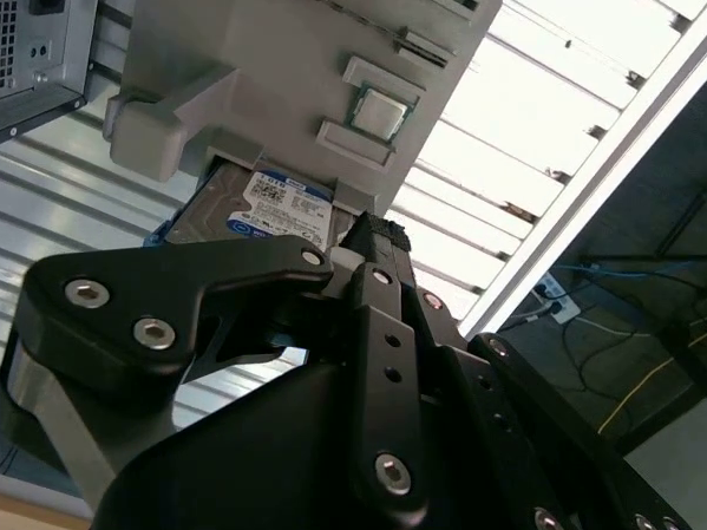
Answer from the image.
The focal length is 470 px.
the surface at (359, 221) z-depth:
17.1 cm.
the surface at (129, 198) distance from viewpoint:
38.7 cm.
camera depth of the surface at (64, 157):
37.0 cm.
